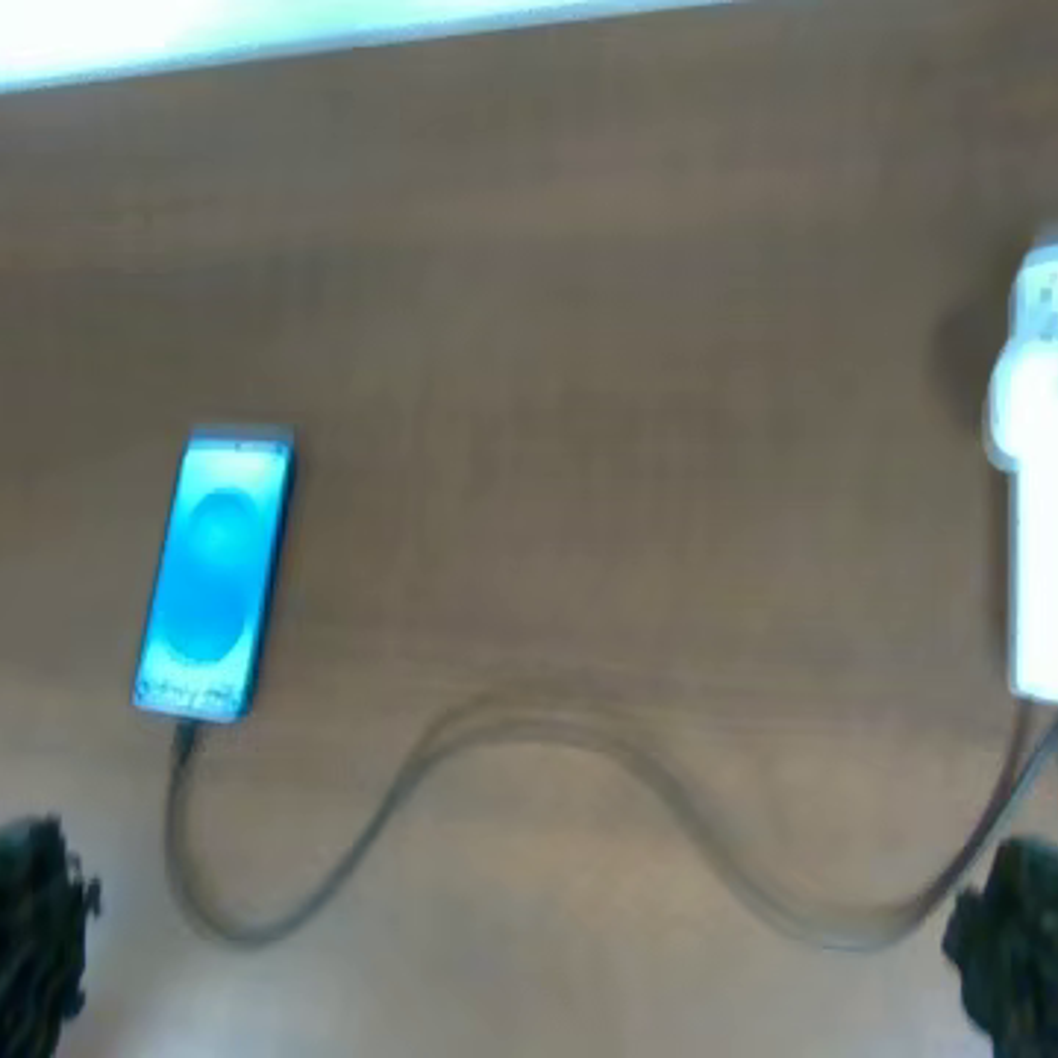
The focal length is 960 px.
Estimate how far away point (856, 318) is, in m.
0.50
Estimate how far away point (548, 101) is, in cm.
58.0
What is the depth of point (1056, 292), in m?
0.45
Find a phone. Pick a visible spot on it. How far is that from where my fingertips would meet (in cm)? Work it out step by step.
Where the fingertips would meet: at (530, 876), depth: about 9.5 cm
Phone: at (210, 598), depth: about 54.7 cm
Forward = object depth - fingertip depth = 54.7 - 9.5 = 45.2 cm
Right of the fingertips: about -18.5 cm
Down from the fingertips: about 0.7 cm
Distance = sqrt(forward^2 + right^2 + down^2) = sqrt(45.2^2 + (-18.5)^2 + 0.7^2) = 48.8 cm
